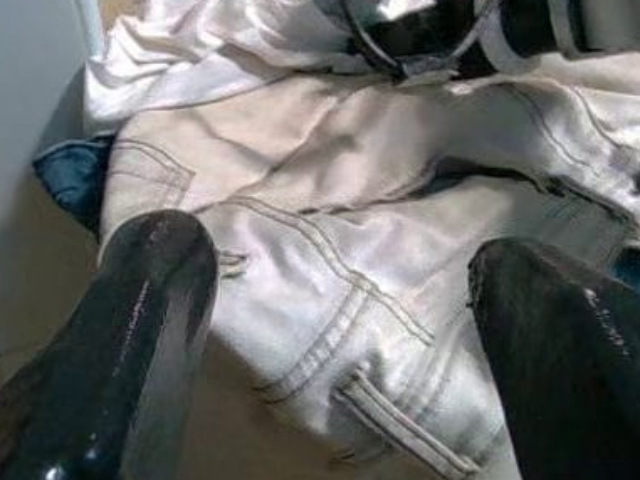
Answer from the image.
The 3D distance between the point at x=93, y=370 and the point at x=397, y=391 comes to 183 millimeters.
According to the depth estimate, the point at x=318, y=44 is 379 millimeters from the camera.
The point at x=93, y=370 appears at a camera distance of 64 millimeters.
